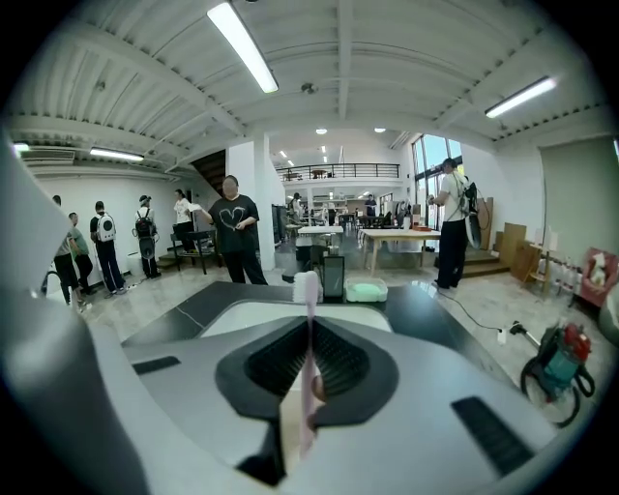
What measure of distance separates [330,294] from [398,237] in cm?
138.4

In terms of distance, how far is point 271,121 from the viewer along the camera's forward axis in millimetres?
1638

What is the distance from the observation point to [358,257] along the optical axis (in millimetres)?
2021

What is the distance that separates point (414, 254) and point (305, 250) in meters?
2.138

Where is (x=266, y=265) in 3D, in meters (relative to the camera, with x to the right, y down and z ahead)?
(-0.696, 0.281, 2.208)

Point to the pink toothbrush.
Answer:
(308,376)

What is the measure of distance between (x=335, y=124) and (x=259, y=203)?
1508 mm

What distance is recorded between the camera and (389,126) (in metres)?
1.463

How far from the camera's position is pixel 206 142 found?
176.6 cm

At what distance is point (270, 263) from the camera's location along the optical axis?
2.202 meters

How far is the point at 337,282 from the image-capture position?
0.314m

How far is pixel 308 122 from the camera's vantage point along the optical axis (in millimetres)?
1595

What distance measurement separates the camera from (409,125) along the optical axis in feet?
4.587

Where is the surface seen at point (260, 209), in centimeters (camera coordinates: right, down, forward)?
(-73.4, -55.4, 202.1)
